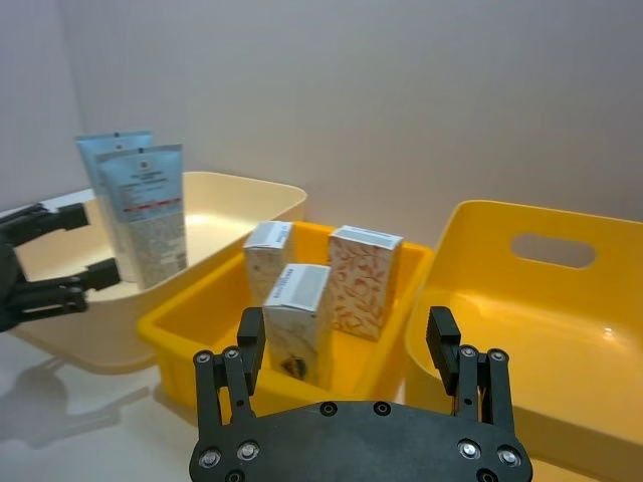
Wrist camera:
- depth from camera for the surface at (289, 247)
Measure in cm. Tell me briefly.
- Seen from the camera, the surface at (289, 247) lies at a depth of 36.9 cm.
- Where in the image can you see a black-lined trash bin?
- I can't tell, because I don't see any black-lined trash bin.
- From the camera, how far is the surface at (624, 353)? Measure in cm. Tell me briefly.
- In camera coordinates, the surface at (624, 353) has a depth of 38.0 cm.
